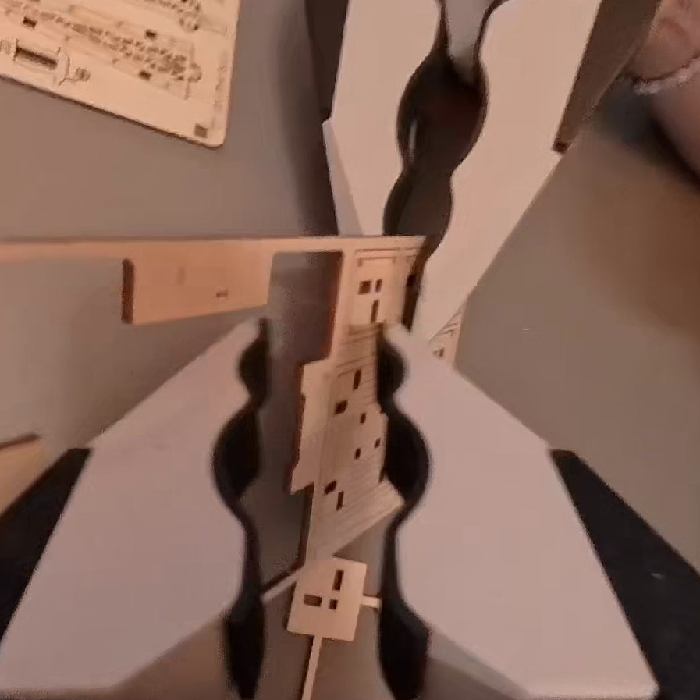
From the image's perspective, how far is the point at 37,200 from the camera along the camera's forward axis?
0.180m

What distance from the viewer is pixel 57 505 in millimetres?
82

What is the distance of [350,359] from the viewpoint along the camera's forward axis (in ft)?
0.527

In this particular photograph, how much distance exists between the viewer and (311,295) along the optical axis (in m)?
0.214

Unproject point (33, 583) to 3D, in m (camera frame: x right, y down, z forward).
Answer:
(-0.038, 0.028, 0.071)

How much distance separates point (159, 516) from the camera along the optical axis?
0.081 metres

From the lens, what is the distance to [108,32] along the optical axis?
198mm

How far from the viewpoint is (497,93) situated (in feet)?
0.546

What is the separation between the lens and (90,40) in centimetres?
19.5

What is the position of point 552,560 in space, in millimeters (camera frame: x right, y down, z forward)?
(25, 26, 77)

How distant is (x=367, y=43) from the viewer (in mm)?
174

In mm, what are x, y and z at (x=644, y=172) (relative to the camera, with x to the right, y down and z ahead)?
(150, -89, 337)
